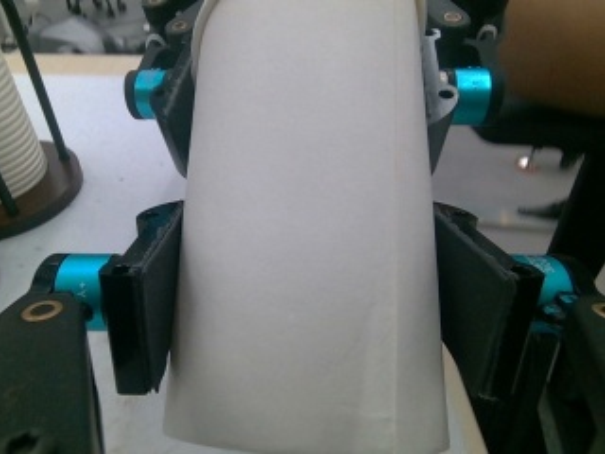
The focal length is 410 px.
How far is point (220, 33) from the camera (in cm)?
9.9
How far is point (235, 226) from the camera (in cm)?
8.5
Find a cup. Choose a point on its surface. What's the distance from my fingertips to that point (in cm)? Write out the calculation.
Where the fingertips would meet: pixel (299, 254), depth: about 11.4 cm
Cup: pixel (309, 235), depth: about 8.2 cm
Ahead = object depth - fingertip depth = 8.2 - 11.4 = -3.2 cm
Right of the fingertips: about -0.1 cm
Down from the fingertips: about -0.6 cm
Total distance = sqrt(ahead^2 + right^2 + down^2) = sqrt((-3.2)^2 + (-0.1)^2 + (-0.6)^2) = 3.3 cm
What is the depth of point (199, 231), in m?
0.088
